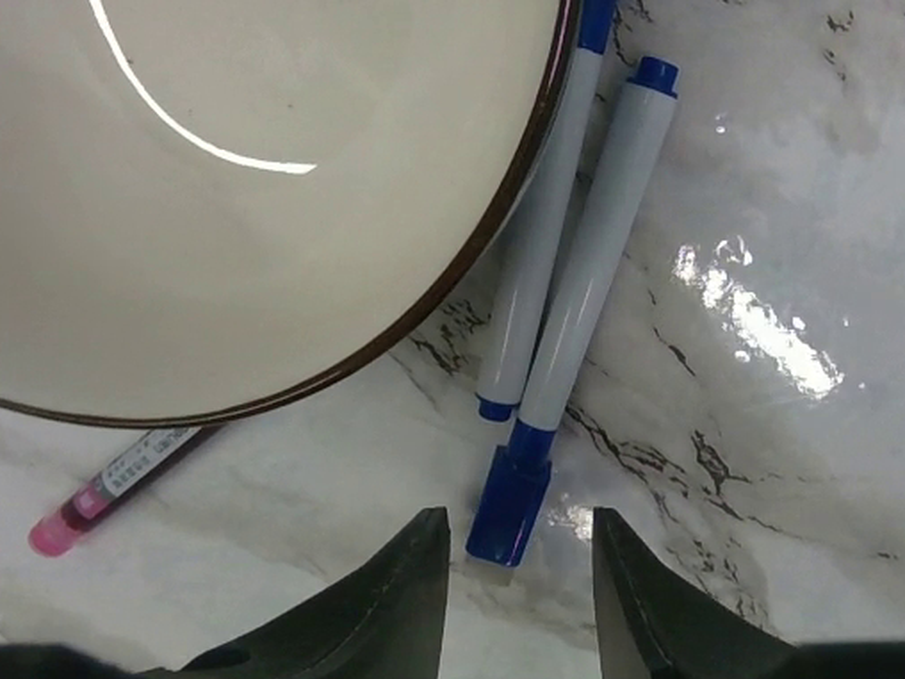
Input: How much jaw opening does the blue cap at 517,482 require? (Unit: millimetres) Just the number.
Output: 13
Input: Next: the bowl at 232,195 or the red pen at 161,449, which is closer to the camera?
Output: bowl
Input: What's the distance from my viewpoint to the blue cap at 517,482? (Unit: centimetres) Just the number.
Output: 15.0
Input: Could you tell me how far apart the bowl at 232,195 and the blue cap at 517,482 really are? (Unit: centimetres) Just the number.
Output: 7.8
